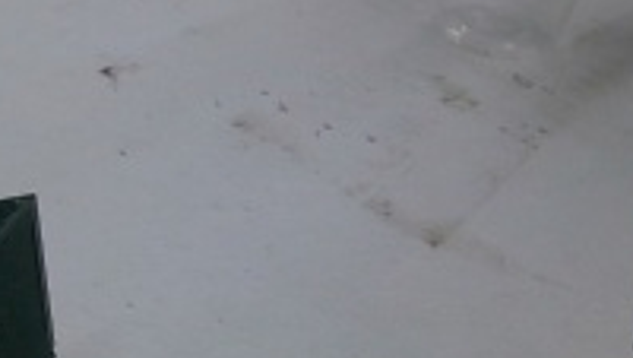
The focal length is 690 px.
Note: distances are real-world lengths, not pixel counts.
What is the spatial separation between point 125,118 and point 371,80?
0.284ft

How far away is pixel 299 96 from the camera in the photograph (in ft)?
0.745

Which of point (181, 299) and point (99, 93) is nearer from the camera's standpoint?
point (181, 299)

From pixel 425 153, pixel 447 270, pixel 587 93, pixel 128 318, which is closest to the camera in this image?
pixel 128 318

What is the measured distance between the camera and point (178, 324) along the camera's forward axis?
14.9 centimetres

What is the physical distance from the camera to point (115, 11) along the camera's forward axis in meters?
0.256

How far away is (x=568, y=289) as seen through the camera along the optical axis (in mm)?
175

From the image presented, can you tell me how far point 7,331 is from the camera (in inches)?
3.14

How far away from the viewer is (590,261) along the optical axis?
185mm

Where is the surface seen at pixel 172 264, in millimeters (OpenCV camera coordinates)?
(-35, 21, 162)

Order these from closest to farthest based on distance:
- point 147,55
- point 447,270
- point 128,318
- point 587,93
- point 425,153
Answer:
1. point 128,318
2. point 447,270
3. point 425,153
4. point 147,55
5. point 587,93

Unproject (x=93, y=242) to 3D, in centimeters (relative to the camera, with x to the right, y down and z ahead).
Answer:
(-5.4, 1.5, 16.4)

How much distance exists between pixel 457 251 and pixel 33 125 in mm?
125

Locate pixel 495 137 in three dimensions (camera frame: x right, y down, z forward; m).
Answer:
(0.057, -0.013, 0.225)

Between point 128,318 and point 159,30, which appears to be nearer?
point 128,318

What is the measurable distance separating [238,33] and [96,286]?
5.14 inches

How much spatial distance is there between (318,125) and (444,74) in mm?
62

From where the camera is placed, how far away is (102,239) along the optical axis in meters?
0.165

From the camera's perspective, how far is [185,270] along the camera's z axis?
0.161 m

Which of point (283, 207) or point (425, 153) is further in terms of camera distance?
point (425, 153)

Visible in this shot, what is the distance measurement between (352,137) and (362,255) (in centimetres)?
5.0

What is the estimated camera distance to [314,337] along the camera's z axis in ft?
0.497

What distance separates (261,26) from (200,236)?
0.377ft
